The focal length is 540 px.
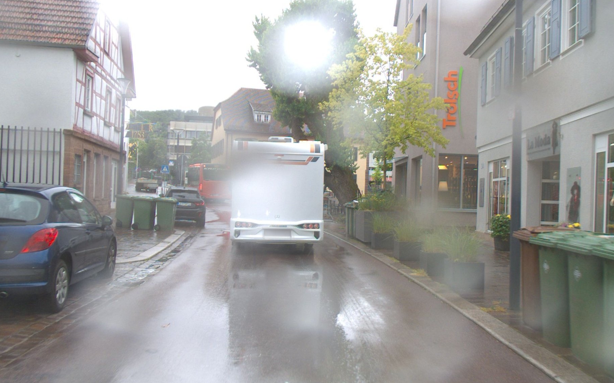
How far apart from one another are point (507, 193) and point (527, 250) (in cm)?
993

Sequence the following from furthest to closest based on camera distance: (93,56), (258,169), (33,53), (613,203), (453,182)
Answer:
(453,182)
(93,56)
(33,53)
(258,169)
(613,203)

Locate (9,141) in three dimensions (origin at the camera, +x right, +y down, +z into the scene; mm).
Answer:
(-9920, -1589, 18230)

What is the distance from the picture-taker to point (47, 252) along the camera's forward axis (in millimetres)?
6282

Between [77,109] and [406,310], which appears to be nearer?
[406,310]

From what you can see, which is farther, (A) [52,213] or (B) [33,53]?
(B) [33,53]

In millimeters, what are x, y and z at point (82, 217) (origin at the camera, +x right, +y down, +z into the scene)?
(-3031, 334, 7372)

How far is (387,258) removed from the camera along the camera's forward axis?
1201 cm

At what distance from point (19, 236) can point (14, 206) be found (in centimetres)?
33

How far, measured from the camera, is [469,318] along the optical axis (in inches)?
260

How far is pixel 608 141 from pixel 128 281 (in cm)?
1009

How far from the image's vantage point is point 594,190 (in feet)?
33.6

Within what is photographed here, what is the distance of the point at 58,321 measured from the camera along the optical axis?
6241 mm

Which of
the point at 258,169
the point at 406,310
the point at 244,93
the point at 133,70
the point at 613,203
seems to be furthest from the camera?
the point at 244,93

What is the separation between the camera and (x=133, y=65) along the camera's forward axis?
2654 centimetres

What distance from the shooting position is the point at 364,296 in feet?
26.3

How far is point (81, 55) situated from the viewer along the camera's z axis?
1932cm

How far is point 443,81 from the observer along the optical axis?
77.5 feet

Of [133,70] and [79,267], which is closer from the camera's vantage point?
[79,267]

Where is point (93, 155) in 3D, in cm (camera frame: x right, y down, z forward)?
(-835, -133, 2135)

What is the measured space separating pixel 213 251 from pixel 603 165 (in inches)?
324

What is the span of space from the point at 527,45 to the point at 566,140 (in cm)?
532

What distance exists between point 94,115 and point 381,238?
1296cm
